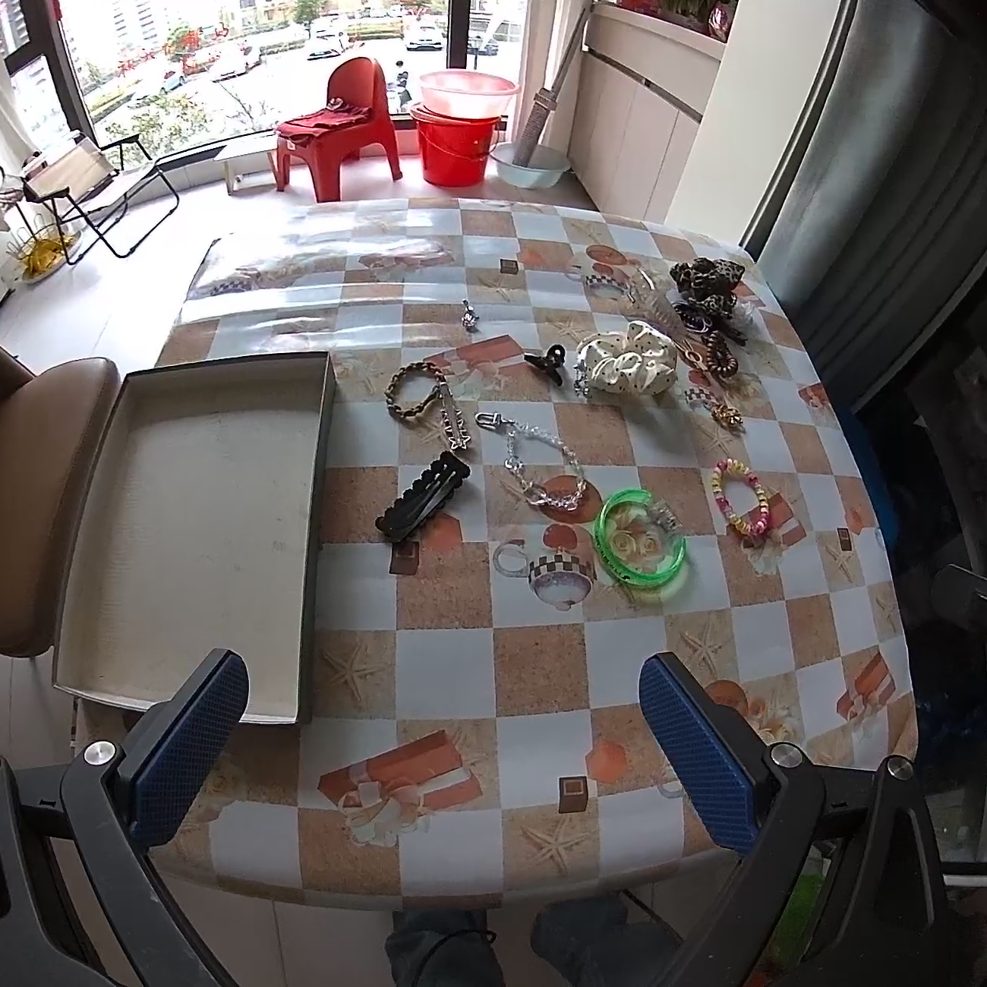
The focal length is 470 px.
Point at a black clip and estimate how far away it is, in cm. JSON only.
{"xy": [423, 498], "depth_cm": 34.9}
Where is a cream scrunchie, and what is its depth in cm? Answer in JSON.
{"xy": [626, 365], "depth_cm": 37.3}
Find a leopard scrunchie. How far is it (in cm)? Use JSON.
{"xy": [706, 282], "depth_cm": 42.7}
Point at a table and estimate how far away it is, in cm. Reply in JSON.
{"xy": [512, 684], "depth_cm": 30.1}
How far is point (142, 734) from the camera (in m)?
0.072
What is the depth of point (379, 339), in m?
0.420
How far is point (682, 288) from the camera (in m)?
0.457
